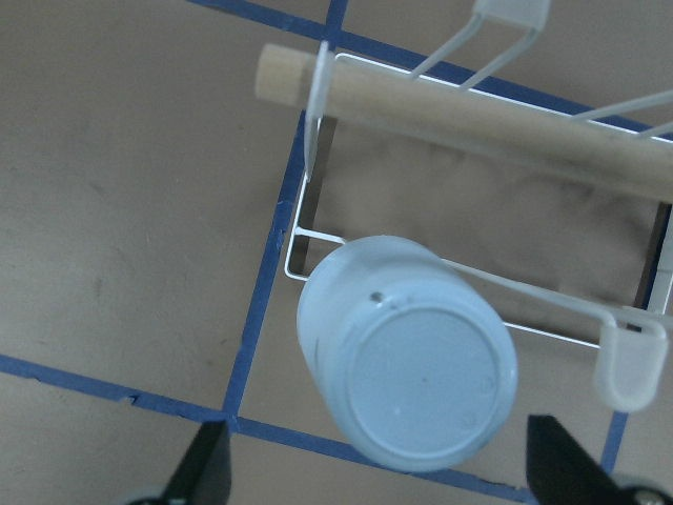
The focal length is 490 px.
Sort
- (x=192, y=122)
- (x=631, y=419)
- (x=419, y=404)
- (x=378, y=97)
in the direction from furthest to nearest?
(x=631, y=419) → (x=192, y=122) → (x=419, y=404) → (x=378, y=97)

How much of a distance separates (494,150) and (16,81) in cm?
28.0

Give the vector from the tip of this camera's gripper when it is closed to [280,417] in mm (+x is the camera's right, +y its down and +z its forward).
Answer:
(-47, 41, 135)

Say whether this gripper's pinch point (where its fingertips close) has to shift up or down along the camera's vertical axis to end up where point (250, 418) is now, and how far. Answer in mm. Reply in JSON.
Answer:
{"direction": "down", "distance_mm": 41}

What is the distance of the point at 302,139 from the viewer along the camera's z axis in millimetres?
286

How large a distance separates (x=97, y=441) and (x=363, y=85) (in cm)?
27.5

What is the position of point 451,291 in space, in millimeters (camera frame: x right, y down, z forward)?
(32, 11, 137)

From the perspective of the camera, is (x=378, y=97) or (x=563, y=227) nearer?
(x=378, y=97)

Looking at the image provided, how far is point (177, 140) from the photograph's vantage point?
28.3 cm

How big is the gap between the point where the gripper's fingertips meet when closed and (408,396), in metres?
0.030

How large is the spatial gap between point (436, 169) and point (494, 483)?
0.198 metres

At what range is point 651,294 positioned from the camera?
302mm

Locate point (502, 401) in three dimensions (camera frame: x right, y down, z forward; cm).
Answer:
(4.7, 4.2, 14.0)

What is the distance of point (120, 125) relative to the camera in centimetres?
28.1

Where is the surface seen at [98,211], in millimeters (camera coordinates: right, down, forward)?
(-139, -25, 283)

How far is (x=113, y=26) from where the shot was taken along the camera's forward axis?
277mm

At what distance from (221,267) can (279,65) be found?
18.8 cm

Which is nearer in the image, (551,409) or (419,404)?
(419,404)

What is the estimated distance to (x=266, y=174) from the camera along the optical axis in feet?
0.940

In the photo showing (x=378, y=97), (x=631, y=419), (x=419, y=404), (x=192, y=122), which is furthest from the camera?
(x=631, y=419)

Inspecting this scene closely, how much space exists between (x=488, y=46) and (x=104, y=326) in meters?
0.280

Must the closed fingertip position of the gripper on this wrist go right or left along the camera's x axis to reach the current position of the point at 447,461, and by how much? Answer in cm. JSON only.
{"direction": "right", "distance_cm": 1.9}

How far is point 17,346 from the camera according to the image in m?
0.285

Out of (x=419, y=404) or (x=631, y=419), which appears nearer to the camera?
(x=419, y=404)

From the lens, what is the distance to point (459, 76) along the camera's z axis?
11.42 inches

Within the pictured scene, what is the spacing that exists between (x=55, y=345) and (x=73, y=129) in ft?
0.413

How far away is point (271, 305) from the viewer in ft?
0.955
